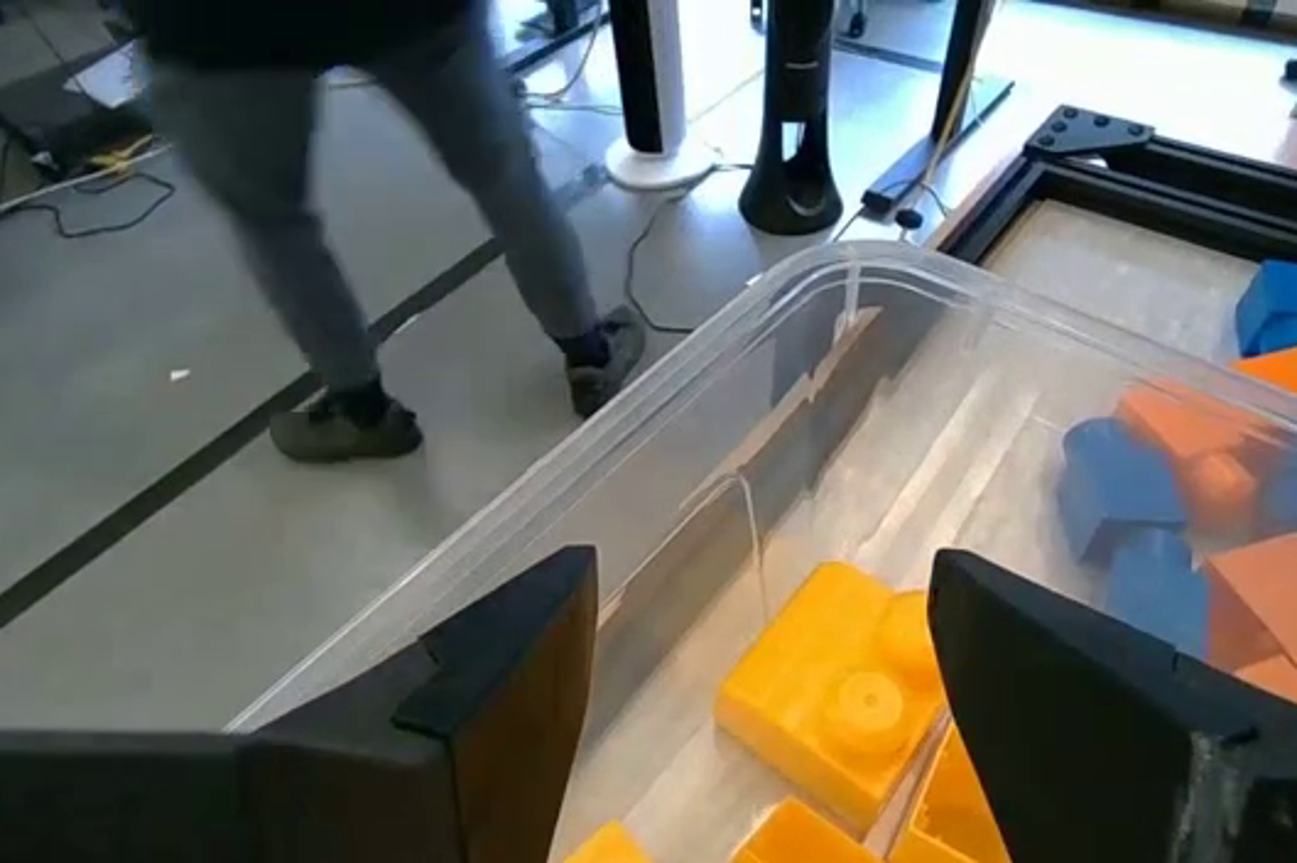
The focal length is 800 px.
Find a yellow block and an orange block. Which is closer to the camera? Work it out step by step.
Yellow block: at (834, 690), depth ≈ 24.4 cm
Orange block: at (1290, 366), depth ≈ 34.0 cm
Compare the depths: 24.4 < 34.0
Closer: yellow block
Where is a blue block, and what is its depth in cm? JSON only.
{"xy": [1116, 494], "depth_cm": 30.8}
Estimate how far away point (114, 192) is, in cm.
225.4
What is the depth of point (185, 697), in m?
1.233
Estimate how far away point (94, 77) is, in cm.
252.1
